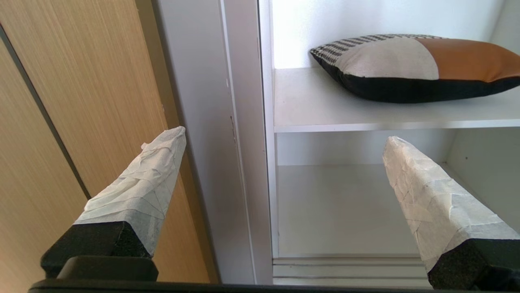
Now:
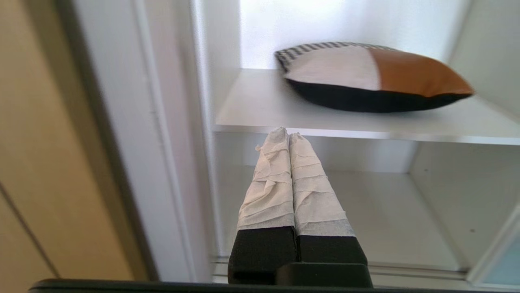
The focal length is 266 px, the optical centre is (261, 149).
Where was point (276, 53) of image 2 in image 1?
[311, 50]
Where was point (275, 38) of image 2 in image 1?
[307, 36]
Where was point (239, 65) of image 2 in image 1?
[274, 66]
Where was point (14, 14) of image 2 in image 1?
[129, 30]
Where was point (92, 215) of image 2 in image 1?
[177, 224]
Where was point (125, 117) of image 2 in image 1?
[201, 124]
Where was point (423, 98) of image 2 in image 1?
[483, 84]
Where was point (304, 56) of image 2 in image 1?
[351, 51]
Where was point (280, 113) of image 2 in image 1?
[335, 110]
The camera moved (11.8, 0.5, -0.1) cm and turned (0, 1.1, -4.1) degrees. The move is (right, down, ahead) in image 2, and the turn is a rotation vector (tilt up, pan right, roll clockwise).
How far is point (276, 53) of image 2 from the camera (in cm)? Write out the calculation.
Same point in image 1: (311, 50)
Lens distortion: small
Without the rotation = (311, 50) rotated by (0, -1.1, 4.1) degrees = (313, 54)
Disparity in x = 313 - 276 = 37 px
Pixels from centre = 313 - 261 = 52 px
Depth = (focal length * move right - pixels from centre * move ahead) / disparity = (266 * 11.8 - 52 * (-0.1)) / 37 = (3138.8 - (-5.2)) / 37 = 3144 / 37 = 85.0 cm
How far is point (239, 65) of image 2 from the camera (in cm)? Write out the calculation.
Same point in image 1: (274, 66)
Lens distortion: small
Without the rotation = (274, 66) rotated by (0, -1.1, 4.1) degrees = (275, 67)
Disparity in x = 275 - 239 = 36 px
Pixels from centre = 275 - 261 = 14 px
Depth = (focal length * move right - pixels from centre * move ahead) / disparity = (266 * 11.8 - 14 * (-0.1)) / 36 = (3138.8 - (-1.4)) / 36 = 3140.2 / 36 = 87.2 cm
